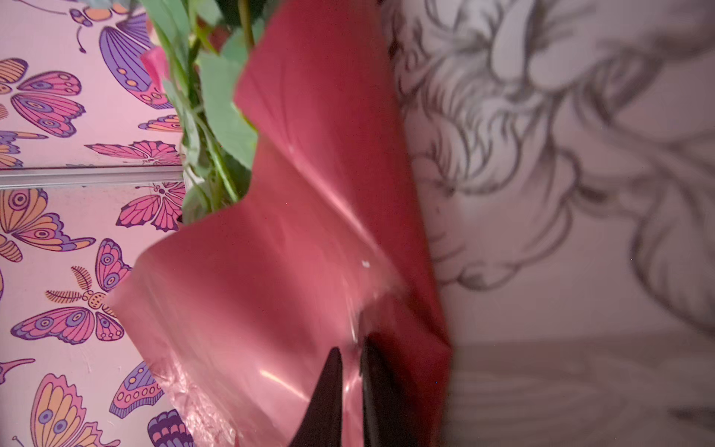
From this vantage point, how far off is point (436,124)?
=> Approx. 0.064 m
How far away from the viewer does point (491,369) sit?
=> Approx. 0.061 m
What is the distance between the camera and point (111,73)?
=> Approx. 0.321 m
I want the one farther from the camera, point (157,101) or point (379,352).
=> Point (157,101)
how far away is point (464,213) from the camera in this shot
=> Approx. 0.061 m
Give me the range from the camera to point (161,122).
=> Approx. 0.450 m
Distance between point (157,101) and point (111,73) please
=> Approx. 0.071 m
